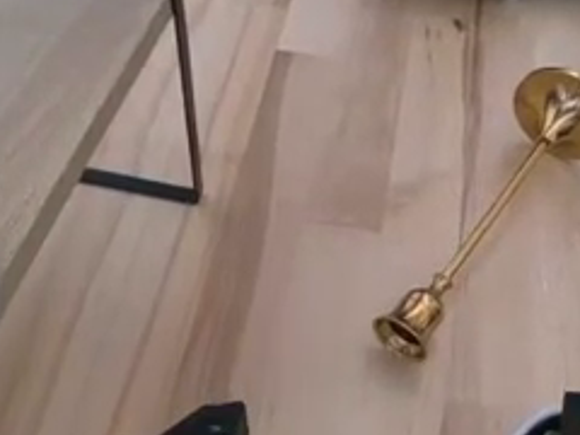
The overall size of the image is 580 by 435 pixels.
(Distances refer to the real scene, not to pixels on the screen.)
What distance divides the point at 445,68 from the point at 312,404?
279 millimetres

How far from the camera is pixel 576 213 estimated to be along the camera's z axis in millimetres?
474

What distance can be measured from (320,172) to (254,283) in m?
0.093

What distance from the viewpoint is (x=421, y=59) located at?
564 mm

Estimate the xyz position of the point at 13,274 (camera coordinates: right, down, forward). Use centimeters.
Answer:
(-9.1, 1.9, 26.5)

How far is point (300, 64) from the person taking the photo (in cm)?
55.7

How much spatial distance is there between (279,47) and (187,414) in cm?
28.8

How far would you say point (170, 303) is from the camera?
0.428 meters

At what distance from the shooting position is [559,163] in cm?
50.1

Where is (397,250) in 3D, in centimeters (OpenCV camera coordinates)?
(6.3, 2.0, 45.3)

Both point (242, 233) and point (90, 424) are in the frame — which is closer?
point (90, 424)

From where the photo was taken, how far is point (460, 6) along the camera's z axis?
60.4 cm

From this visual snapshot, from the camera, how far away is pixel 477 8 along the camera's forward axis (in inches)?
23.81

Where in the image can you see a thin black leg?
(182, 73)

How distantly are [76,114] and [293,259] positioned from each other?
173mm

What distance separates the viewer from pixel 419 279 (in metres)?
0.441

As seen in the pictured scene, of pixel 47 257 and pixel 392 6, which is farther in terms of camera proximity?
pixel 392 6

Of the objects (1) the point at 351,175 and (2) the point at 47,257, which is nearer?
(2) the point at 47,257
